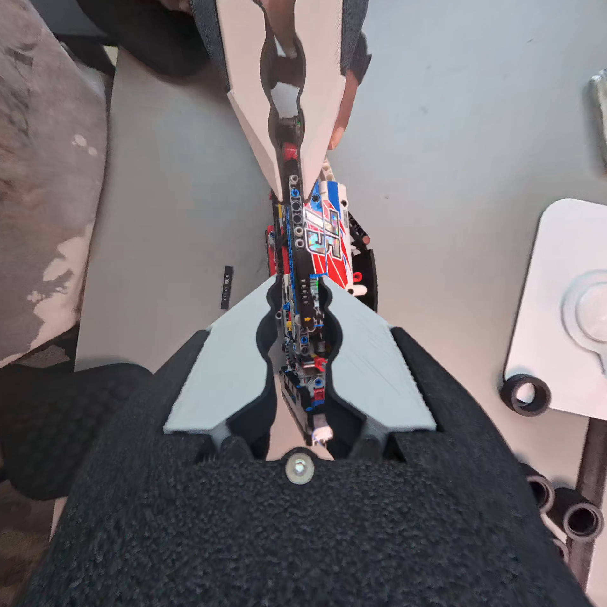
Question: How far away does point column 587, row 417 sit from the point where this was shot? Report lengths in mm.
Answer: 288

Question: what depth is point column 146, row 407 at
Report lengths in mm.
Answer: 67

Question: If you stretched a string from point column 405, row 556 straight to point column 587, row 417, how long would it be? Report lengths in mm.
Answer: 399

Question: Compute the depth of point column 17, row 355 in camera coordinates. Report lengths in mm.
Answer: 264

